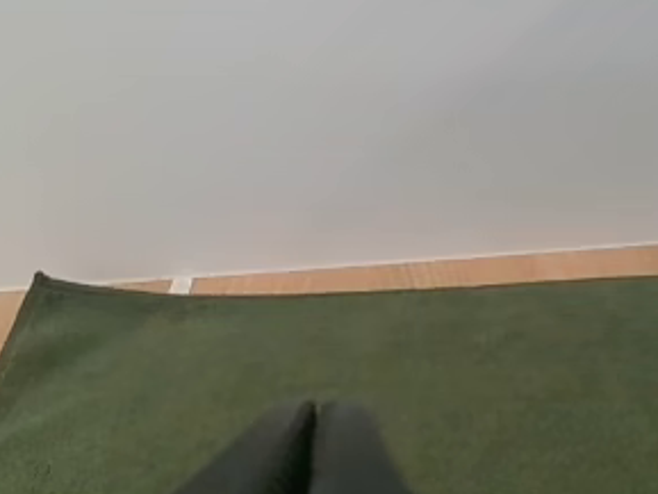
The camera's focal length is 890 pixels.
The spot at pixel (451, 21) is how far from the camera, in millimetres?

435 mm

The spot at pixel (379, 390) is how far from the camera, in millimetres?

392 mm

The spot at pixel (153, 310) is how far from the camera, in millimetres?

477 mm

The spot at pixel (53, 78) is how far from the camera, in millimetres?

468 mm

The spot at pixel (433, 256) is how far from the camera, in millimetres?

499 mm

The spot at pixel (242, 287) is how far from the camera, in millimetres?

499 mm

